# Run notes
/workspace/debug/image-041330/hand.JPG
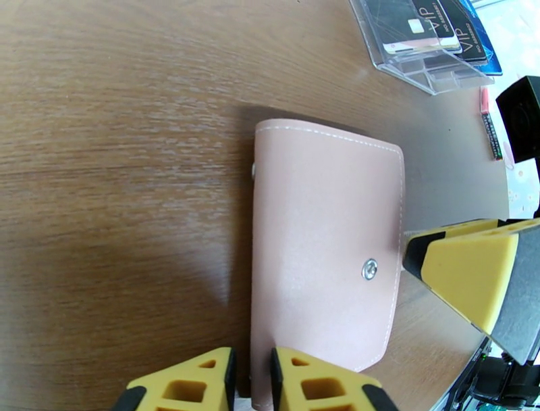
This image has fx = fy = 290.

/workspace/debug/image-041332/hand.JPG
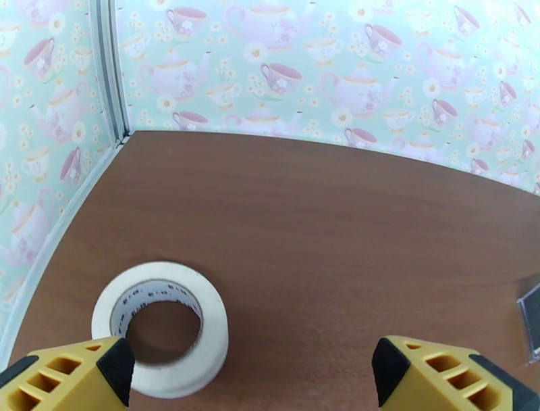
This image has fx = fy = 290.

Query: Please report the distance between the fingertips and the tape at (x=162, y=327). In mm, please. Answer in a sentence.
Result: Right now, the tape at (x=162, y=327) is 172 mm from the gripper tips.
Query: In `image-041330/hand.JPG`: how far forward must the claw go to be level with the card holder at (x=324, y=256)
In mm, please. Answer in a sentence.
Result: The card holder at (x=324, y=256) lies ahead of the gripper tips, along the gripper axis, by 18 mm.
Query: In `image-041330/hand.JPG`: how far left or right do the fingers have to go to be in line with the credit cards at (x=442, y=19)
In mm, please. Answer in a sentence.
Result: The TCP must translate sideways to align with the credit cards at (x=442, y=19), by 114 mm to the right.
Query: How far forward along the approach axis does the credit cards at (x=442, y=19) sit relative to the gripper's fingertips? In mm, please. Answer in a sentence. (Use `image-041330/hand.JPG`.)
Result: Depth-wise, along the approach, the credit cards at (x=442, y=19) lie in front of the fingers by 98 mm.
